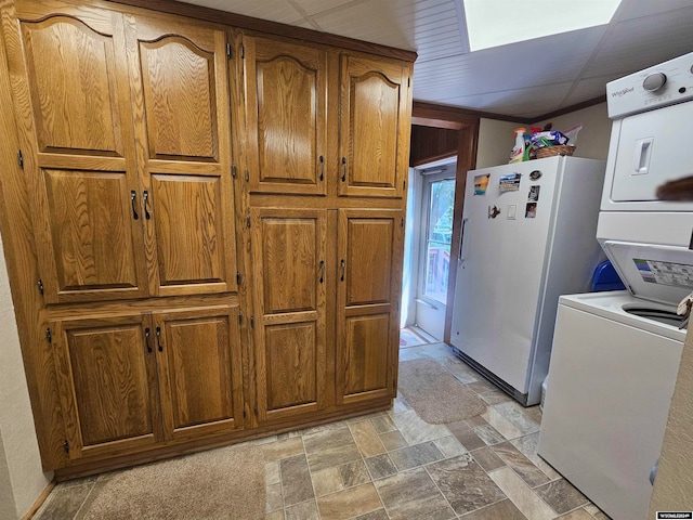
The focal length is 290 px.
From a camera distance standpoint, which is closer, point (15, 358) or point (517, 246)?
point (15, 358)

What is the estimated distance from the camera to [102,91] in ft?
4.13

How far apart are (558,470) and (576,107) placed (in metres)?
2.57

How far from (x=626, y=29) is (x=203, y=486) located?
3.06 meters

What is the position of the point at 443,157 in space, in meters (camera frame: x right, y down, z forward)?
(1.01, -1.07, 3.06)

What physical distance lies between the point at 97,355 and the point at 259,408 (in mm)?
850

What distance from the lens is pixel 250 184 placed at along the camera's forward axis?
4.91ft

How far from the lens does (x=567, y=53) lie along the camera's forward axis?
5.35 feet

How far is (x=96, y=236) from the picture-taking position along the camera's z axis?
133cm

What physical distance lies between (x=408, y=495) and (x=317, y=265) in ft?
4.07

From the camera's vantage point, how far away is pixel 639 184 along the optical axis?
1.31 m

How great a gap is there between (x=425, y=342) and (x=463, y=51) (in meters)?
2.70

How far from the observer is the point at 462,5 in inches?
50.8

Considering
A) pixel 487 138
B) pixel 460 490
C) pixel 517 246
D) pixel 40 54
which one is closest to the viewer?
pixel 40 54

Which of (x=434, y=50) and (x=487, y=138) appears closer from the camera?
(x=434, y=50)

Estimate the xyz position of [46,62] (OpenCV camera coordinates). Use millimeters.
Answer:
(-1221, -803, 1190)

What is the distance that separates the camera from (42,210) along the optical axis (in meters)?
1.25

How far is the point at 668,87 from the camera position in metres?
1.20

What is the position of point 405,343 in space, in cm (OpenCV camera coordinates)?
(67, 95, 333)

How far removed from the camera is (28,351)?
4.27 ft

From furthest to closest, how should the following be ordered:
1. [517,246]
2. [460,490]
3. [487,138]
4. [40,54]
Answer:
[487,138] → [517,246] → [460,490] → [40,54]

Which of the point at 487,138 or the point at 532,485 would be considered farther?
the point at 487,138

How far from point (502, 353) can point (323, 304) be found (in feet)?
4.98
